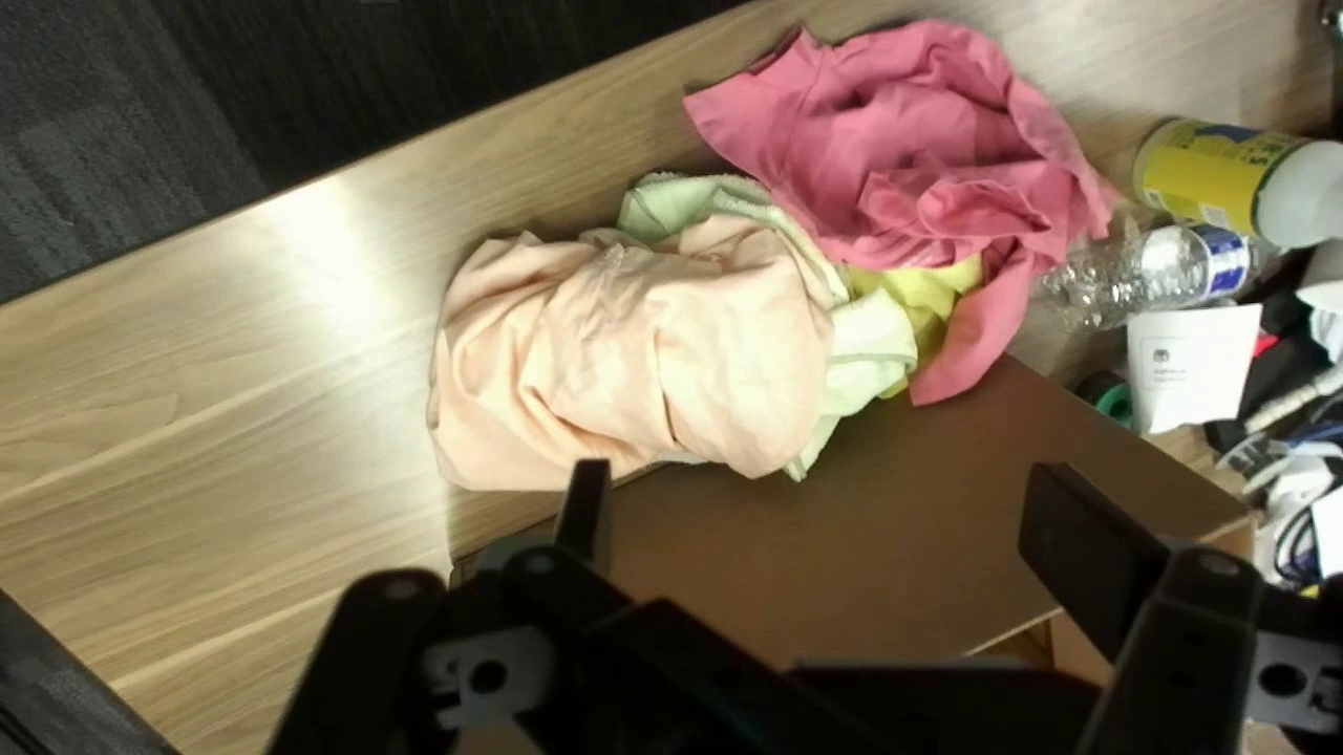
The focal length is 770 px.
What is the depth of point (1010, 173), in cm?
50.8
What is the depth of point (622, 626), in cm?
9.3
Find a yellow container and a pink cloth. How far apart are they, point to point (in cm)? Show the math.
Yellow container: at (1207, 173), depth ≈ 52.7 cm
Pink cloth: at (914, 136), depth ≈ 51.5 cm
Gap across the image ≈ 20.5 cm
Depth gap = 52.7 - 51.5 = 1.2 cm
Total distance = sqrt(gap across the image^2 + depth gap^2) = sqrt(20.5^2 + 1.2^2) = 20.5 cm
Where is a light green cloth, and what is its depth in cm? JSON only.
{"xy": [866, 346], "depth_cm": 51.2}
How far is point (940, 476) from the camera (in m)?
0.51
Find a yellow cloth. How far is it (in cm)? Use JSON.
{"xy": [929, 298], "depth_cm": 56.8}
